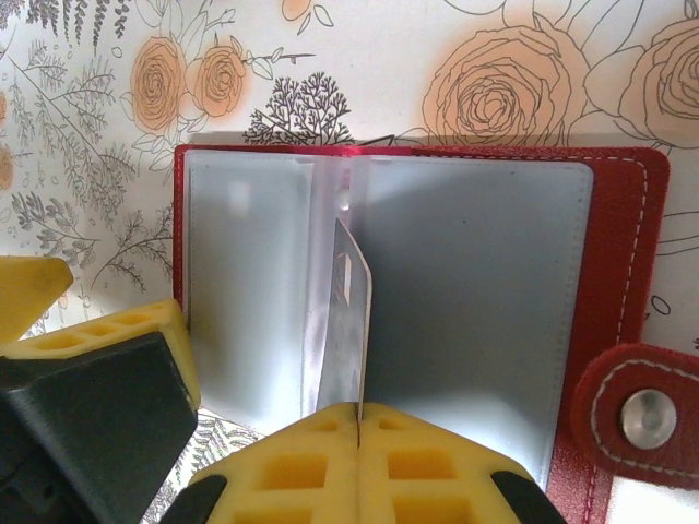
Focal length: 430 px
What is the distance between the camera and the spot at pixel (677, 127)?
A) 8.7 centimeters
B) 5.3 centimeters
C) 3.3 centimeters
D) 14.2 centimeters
A
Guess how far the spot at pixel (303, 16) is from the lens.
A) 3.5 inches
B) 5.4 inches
B
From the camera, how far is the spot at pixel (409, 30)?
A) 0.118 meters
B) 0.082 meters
A
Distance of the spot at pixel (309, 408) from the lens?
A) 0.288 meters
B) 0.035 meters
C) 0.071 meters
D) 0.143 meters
D
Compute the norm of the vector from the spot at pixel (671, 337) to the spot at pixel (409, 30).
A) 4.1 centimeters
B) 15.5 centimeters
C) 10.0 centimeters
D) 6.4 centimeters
C
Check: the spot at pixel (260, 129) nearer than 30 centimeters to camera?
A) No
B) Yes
B
